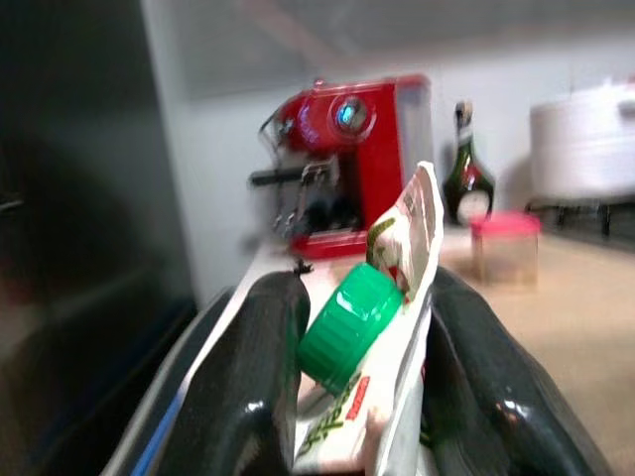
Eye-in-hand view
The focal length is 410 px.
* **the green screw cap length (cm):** 2.5
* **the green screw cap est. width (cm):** 1.2
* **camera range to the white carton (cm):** 6.7
